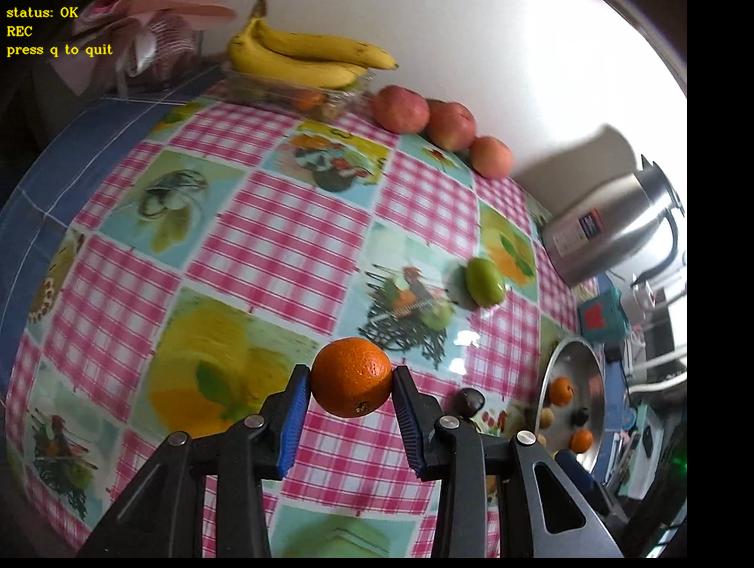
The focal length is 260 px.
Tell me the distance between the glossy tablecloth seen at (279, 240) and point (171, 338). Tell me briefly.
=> Looks like 4.6 in.
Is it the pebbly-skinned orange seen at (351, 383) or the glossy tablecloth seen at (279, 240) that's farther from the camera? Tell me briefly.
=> I think the glossy tablecloth.
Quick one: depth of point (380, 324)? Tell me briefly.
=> About 8.2 in from the camera.
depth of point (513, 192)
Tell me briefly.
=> About 14.0 in.
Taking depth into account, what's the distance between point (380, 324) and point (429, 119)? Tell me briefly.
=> 12.1 in or so.
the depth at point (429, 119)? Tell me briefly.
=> Point (429, 119) sits about 11.7 in away.
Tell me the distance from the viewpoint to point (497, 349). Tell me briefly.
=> 9.3 in or so.
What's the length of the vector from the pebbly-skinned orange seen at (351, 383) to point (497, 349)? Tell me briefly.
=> I get 7.9 in.
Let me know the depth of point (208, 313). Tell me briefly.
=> 6.8 in, roughly.
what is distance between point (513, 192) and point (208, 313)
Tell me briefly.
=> About 18.4 in apart.
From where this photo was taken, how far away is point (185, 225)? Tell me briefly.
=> Close to 7.3 in.
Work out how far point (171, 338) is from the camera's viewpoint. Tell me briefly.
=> Around 6.2 in.
